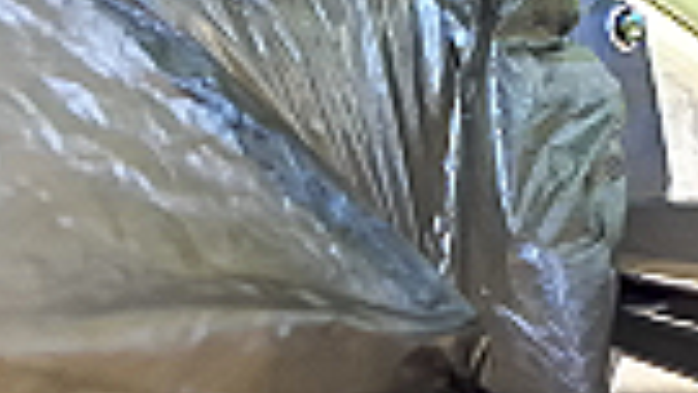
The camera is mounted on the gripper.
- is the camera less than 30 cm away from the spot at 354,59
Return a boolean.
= True
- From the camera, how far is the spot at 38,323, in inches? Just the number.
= 4.7
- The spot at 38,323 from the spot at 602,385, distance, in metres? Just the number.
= 0.166
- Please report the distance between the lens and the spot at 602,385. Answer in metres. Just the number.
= 0.152
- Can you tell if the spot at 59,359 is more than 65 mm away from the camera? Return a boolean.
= True
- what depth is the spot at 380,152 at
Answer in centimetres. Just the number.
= 13.7
